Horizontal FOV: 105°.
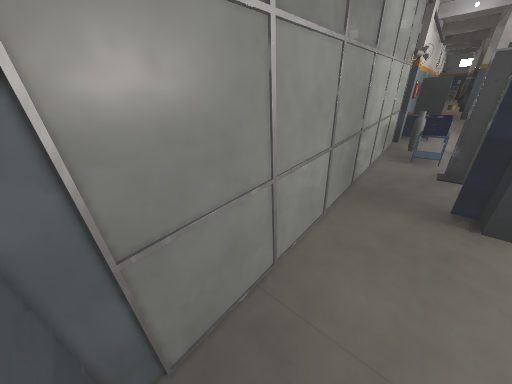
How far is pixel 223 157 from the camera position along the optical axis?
3.895 feet

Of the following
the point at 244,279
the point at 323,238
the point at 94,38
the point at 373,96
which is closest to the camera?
the point at 94,38

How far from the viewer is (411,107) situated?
7706 mm

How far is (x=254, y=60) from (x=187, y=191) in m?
0.870

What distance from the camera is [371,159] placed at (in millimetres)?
4343

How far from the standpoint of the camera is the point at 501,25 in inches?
296.71

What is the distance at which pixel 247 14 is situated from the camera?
1.055 meters

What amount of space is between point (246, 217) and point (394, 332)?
1.382 metres

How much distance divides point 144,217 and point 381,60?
3.939 meters

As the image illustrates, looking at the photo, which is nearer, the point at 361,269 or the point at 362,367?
the point at 362,367

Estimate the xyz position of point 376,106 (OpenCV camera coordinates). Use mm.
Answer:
(2189, -1553, 3563)

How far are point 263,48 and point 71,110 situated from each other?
1.051 metres

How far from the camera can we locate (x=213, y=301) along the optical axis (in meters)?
1.478

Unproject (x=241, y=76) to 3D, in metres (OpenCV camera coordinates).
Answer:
(-0.084, -0.666, 1.131)

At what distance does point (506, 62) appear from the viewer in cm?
278.0

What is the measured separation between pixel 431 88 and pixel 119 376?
27.216 feet

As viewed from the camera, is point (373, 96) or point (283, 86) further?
point (373, 96)

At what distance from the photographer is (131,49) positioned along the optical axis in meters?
0.725

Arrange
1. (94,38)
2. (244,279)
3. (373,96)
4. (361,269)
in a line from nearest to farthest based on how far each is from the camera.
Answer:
(94,38) < (244,279) < (361,269) < (373,96)

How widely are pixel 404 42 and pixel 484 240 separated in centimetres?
394.2

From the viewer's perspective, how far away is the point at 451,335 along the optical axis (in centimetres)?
141.0

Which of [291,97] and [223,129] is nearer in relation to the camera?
[223,129]

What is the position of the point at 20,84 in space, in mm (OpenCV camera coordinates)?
(-656, -300, 547)
